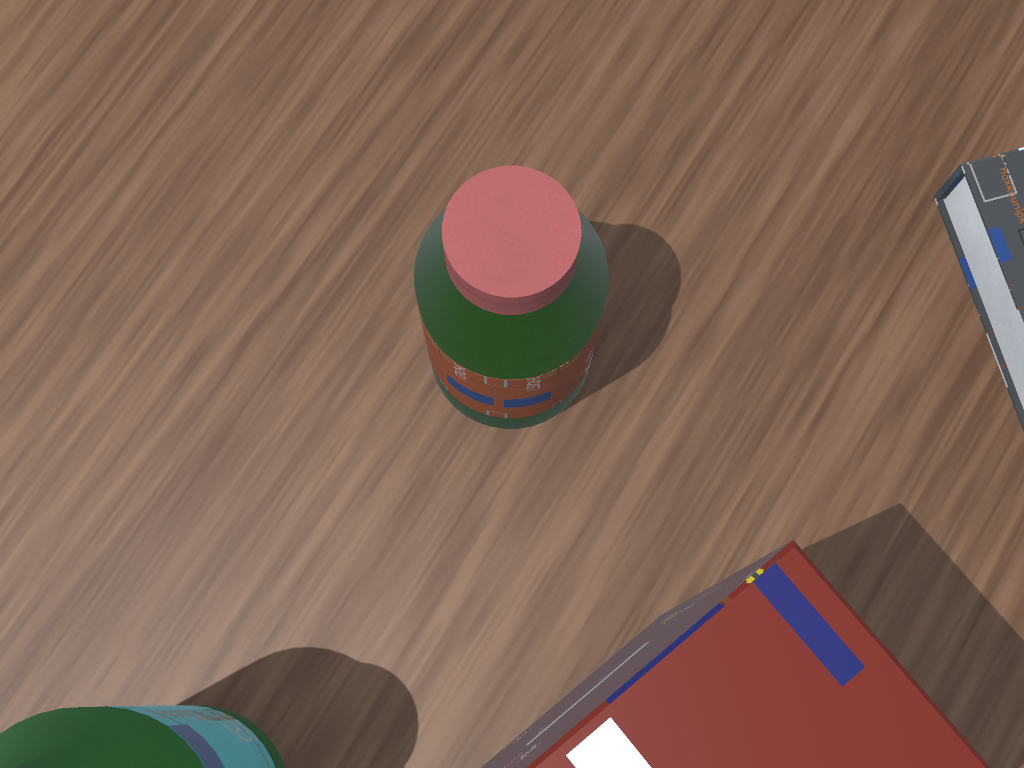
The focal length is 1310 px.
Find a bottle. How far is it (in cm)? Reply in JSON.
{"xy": [511, 297], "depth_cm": 27.8}
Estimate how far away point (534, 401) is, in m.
0.341
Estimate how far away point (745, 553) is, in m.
0.364
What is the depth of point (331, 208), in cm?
38.8
